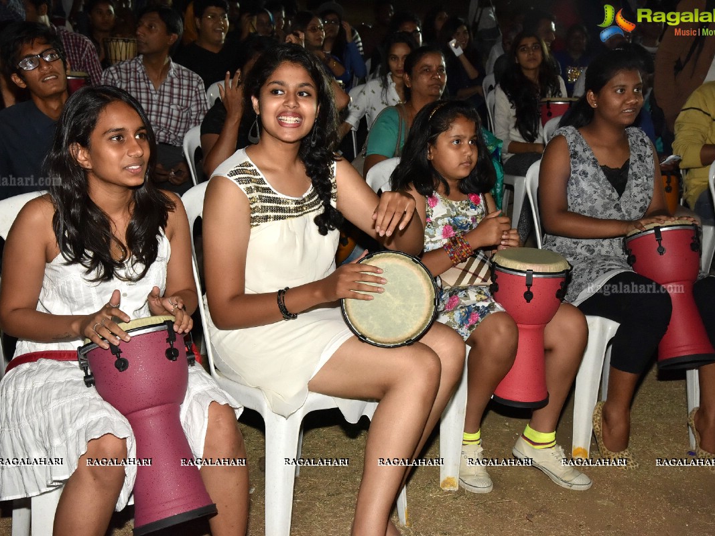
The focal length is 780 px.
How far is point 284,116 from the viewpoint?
2463 mm

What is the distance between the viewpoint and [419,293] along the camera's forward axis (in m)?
2.27

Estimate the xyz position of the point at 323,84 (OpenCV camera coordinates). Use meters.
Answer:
(-0.11, -0.60, 2.56)

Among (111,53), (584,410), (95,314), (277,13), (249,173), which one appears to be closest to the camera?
(95,314)

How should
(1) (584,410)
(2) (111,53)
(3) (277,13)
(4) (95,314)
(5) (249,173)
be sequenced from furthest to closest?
(3) (277,13)
(2) (111,53)
(1) (584,410)
(5) (249,173)
(4) (95,314)

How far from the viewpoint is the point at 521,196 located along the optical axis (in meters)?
4.70

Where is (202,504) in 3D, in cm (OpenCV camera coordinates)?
(-39, 59, 196)

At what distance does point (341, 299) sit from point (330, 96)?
74 cm

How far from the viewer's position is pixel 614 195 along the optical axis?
10.9ft

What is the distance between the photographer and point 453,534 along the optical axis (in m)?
2.60

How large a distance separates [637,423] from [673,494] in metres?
0.57

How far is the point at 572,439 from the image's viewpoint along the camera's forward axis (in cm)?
318

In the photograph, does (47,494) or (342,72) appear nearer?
(47,494)

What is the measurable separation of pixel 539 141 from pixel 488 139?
153 centimetres

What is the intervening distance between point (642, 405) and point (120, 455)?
2.50 metres

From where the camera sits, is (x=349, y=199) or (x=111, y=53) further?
(x=111, y=53)

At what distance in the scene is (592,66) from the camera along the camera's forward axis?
3418 mm

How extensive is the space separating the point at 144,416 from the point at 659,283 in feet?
6.56

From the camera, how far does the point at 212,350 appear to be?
8.68 ft

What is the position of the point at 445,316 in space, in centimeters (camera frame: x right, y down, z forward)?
(32, 18, 283)

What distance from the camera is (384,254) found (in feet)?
7.50

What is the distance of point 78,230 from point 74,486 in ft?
2.29

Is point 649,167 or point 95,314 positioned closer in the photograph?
point 95,314
